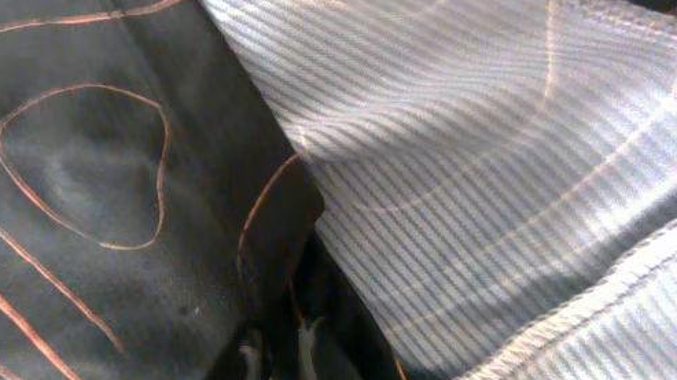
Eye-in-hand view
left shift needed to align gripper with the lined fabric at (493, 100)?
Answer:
No
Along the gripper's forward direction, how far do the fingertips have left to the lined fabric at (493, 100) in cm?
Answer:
1.4 centimetres
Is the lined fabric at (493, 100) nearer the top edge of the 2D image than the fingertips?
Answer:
Yes
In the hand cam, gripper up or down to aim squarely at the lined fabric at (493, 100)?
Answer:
Up
